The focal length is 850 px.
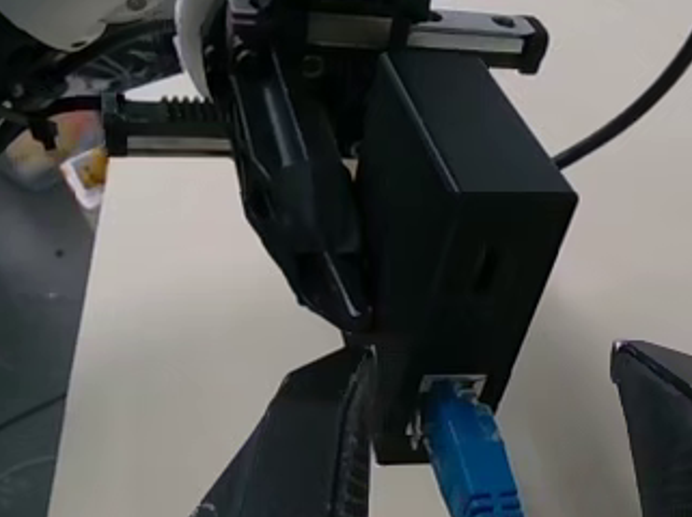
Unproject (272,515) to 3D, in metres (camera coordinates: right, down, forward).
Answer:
(-0.006, 0.020, 0.065)

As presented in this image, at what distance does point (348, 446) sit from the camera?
0.072m

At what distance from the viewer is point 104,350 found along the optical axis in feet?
1.326

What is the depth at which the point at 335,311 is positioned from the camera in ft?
0.449

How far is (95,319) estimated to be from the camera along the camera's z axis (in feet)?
1.397

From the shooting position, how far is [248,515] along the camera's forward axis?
0.066 m

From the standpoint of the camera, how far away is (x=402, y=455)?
0.137 meters

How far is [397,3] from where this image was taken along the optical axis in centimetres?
16.5

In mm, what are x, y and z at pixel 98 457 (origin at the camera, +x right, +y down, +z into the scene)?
(-100, 81, 348)

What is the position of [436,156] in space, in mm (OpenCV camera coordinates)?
(13, -14, 118)

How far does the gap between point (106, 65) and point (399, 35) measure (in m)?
0.148

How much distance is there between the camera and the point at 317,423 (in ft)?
0.248

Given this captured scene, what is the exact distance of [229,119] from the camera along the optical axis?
0.181m
